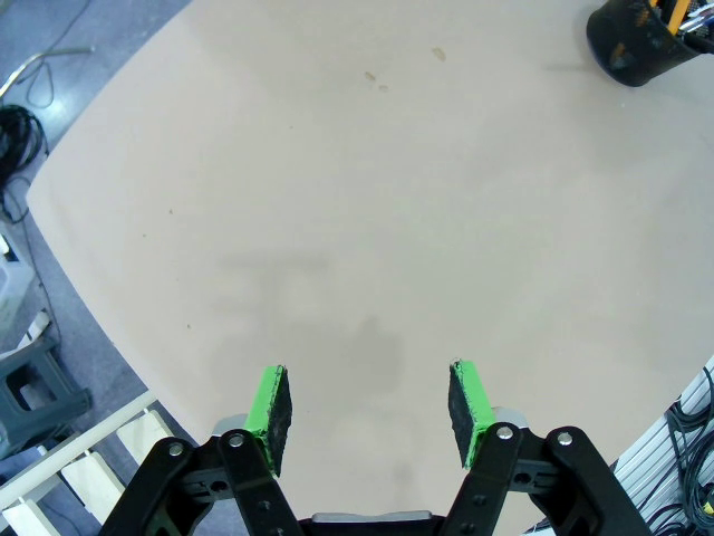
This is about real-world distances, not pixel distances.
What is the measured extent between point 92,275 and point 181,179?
122 mm

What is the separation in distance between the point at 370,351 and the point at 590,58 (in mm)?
314

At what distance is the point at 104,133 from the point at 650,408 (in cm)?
57.1

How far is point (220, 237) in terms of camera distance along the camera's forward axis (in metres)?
0.300

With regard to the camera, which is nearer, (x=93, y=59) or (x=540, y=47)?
(x=540, y=47)

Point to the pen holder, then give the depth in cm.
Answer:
(646, 46), 21.3 cm

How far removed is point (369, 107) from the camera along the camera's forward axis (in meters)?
0.287

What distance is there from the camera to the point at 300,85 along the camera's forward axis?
285mm

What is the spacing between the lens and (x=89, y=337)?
45.53 inches

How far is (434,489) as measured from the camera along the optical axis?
32.2 centimetres

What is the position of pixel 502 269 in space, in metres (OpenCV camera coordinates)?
(0.112, -0.003, 0.298)

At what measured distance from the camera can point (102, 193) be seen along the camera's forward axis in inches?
11.72

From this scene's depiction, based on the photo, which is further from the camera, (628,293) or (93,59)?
(93,59)

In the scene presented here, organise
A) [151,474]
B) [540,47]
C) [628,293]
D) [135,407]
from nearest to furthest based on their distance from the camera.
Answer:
[151,474]
[540,47]
[628,293]
[135,407]

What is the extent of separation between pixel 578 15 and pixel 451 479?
16.98 inches

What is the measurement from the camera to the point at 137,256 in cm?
30.4

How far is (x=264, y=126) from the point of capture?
290 millimetres

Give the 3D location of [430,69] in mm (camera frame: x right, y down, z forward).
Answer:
(57, -157, 282)
